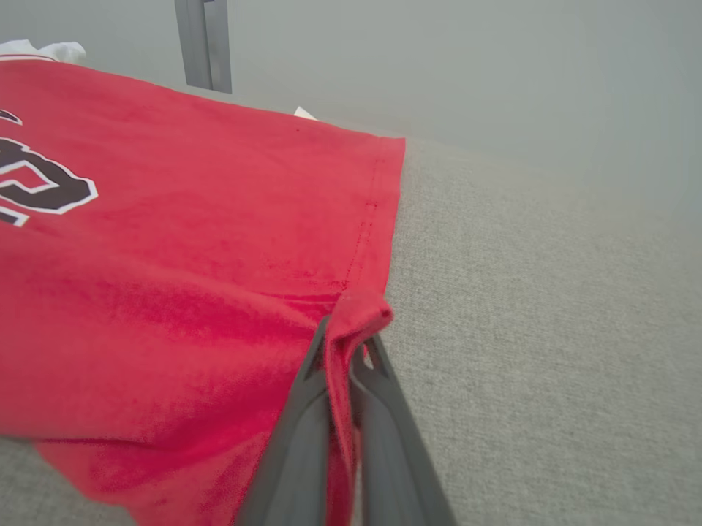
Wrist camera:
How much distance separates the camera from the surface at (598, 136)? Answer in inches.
It's 20.9 in away.
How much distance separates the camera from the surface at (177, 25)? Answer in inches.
It's 20.9 in away.
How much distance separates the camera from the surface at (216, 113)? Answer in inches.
It's 9.4 in away.
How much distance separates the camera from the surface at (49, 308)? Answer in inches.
It's 4.4 in away.
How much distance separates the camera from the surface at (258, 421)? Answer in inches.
It's 4.1 in away.
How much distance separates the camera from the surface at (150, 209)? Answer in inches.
It's 6.4 in away.
